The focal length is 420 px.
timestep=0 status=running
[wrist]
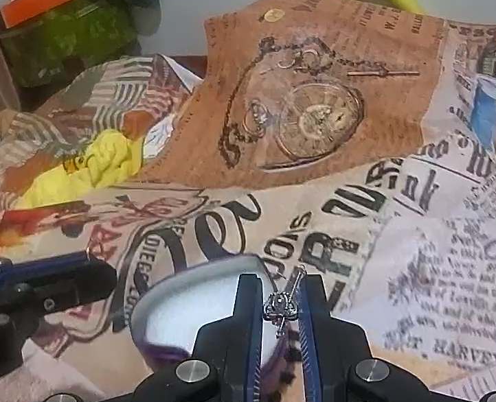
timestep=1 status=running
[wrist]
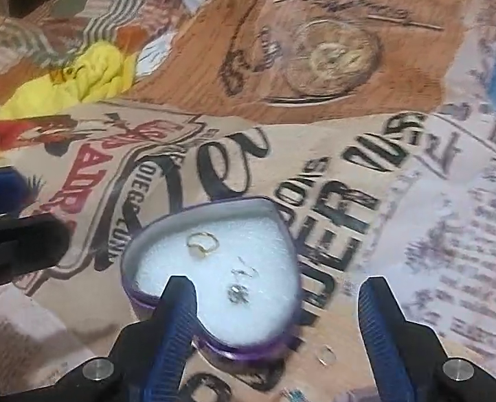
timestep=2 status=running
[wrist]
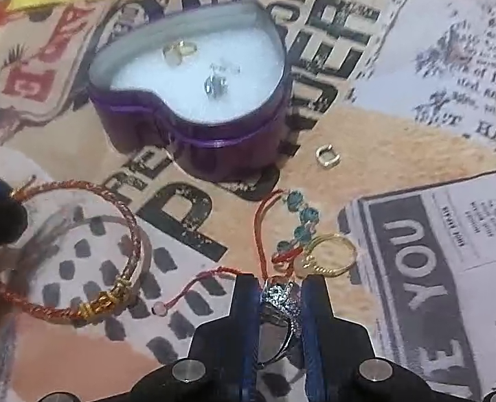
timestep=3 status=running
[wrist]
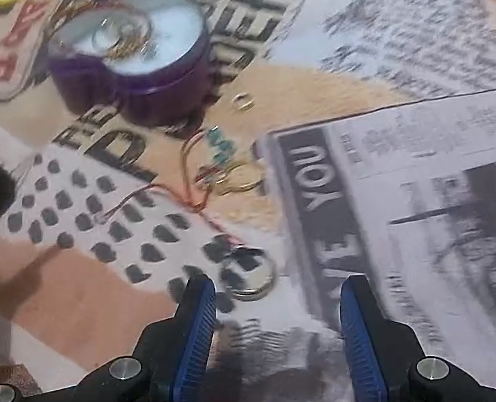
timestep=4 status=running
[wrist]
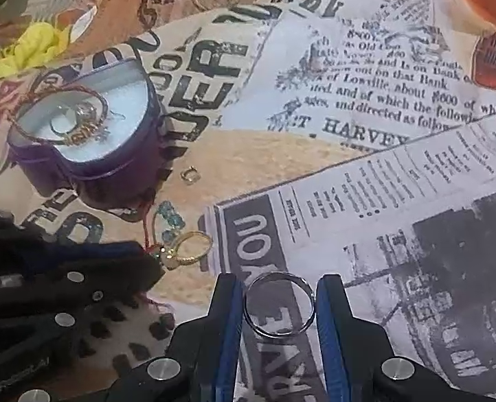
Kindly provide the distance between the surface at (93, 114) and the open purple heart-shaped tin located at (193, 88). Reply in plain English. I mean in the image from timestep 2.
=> They're about 3.3 inches apart.
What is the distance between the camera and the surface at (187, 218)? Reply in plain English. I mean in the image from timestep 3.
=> That's 7.2 inches.
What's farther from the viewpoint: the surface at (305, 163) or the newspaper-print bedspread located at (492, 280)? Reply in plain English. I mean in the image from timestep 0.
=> The surface at (305, 163) is the more distant one.
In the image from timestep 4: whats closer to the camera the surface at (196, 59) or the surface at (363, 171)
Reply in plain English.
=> Should be the surface at (363, 171).
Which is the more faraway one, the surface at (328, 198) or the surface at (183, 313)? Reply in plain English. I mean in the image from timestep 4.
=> Probably the surface at (328, 198).
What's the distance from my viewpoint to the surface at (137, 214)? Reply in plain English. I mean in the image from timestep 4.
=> Somewhere near 8.8 inches.
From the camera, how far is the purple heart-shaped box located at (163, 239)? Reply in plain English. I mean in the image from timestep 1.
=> Its depth is about 9.8 inches.
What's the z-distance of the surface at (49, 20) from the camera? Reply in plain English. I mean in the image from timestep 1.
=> I'd estimate 37.5 inches.
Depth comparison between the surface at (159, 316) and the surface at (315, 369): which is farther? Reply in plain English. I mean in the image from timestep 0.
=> The surface at (159, 316).
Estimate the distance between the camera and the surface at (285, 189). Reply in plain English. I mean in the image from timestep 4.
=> Maybe 8.5 inches.
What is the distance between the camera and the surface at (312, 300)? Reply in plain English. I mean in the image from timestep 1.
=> About 9.9 inches from the camera.
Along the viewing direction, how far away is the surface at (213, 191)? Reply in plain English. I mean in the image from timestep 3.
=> Somewhere near 7.6 inches.
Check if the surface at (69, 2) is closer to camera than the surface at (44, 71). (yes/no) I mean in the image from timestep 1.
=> No.
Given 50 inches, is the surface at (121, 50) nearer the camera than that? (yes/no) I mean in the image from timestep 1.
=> Yes.
